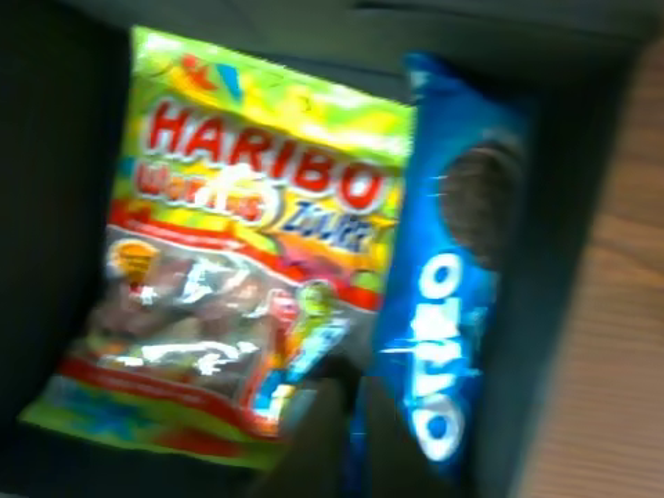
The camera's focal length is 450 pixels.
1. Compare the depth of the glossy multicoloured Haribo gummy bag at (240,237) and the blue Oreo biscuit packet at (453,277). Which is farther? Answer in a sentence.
Of the glossy multicoloured Haribo gummy bag at (240,237) and the blue Oreo biscuit packet at (453,277), the one sitting further away is the glossy multicoloured Haribo gummy bag.
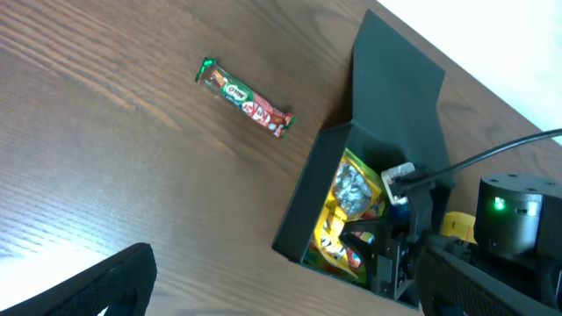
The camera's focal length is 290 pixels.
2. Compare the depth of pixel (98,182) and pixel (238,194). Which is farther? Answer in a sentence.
Of pixel (98,182) and pixel (238,194), the one sitting further away is pixel (238,194).
